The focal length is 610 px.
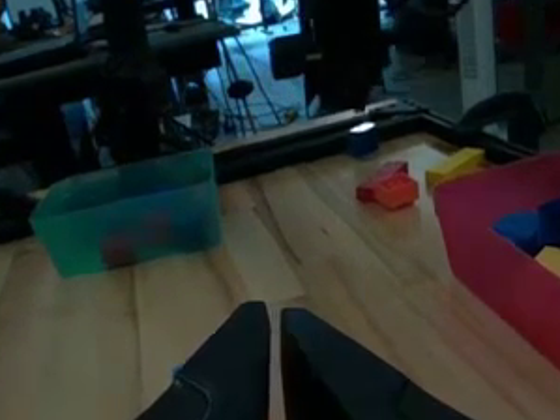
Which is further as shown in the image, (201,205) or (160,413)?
(201,205)

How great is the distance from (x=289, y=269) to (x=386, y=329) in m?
0.12

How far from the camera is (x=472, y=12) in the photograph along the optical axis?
2.89 metres

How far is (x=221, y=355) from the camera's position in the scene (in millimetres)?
83

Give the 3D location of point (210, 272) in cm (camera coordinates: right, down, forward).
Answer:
(-6.3, 5.7, 54.7)

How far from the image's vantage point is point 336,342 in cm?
8.9

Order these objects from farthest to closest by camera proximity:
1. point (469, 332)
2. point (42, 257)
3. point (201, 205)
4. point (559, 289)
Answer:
point (42, 257) > point (201, 205) > point (469, 332) > point (559, 289)

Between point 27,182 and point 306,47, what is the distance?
2.082ft

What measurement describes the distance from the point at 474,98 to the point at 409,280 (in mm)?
2797

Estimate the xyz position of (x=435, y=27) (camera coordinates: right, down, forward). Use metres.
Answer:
(0.157, -0.187, 0.647)

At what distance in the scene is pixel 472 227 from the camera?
41.2 centimetres

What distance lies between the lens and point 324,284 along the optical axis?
1.623 feet

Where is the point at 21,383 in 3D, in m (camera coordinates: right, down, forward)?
(-0.193, 0.129, 0.435)

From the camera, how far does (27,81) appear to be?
1.01m

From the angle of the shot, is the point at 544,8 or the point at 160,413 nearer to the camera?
the point at 160,413

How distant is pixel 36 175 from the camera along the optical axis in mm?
1076

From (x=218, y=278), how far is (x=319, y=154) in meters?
0.30

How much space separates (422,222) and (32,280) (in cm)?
38.4

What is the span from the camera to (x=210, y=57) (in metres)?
1.08

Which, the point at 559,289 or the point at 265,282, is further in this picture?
the point at 265,282

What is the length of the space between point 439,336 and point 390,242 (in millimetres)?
142

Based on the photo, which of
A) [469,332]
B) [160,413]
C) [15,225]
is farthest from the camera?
[15,225]

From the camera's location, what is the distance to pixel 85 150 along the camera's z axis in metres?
1.09
